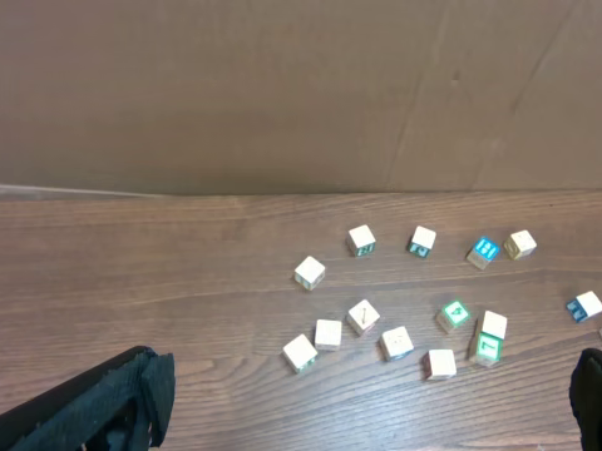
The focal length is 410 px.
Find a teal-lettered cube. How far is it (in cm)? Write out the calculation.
Pixel: (453, 315)
Edge pixels: (442, 327), (463, 306)
Span in pixels = sqrt((463 - 442)^2 + (327 - 306)^2) = 30 px
Actual span: about 4.1 cm
Depth = focal length * actual span / span in pixels = 410 * 4.1 / 30 = 56.0 cm
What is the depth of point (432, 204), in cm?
67.7
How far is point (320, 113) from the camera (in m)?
0.536
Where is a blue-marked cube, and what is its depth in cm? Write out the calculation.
Pixel: (585, 306)
Edge pixels: (571, 313), (599, 299)
Span in pixels = sqrt((599 - 571)^2 + (313 - 299)^2) = 31 px
Actual span: about 4.3 cm
Depth = focal length * actual span / span in pixels = 410 * 4.3 / 31 = 56.9 cm
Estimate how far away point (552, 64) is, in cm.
49.9
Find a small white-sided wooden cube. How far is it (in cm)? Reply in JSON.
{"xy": [327, 327], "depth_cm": 51.3}
